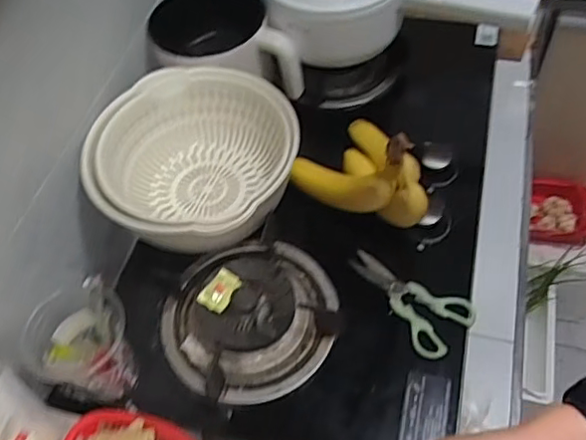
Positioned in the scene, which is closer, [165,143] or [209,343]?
[209,343]

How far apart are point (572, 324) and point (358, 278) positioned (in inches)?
37.30

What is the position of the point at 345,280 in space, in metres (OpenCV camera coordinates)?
(0.062, 0.071, 0.690)

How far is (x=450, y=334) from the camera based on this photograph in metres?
0.642

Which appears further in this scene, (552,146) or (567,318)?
(567,318)

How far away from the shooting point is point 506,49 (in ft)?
3.477

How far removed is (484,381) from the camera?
0.726 metres

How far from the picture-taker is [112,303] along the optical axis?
57.9cm

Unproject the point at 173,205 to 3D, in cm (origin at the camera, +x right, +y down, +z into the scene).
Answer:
(-15.4, -1.9, 75.4)

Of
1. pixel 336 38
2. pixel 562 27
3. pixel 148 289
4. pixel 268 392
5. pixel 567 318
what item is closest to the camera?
pixel 268 392

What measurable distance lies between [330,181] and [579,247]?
0.787 meters

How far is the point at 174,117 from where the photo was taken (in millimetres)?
777

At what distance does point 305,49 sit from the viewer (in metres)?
0.781

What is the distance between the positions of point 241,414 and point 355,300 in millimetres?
179

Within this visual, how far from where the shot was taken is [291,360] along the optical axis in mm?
648

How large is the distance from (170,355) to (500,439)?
390 millimetres

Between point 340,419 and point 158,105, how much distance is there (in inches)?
17.73

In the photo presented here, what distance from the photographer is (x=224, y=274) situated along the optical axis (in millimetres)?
666

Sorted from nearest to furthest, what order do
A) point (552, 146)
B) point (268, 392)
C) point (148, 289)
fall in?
point (268, 392) < point (148, 289) < point (552, 146)

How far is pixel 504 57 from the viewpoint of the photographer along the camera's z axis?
1.077 meters

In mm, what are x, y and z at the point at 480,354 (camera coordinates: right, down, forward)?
(237, 171, 743)

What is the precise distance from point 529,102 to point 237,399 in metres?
0.773
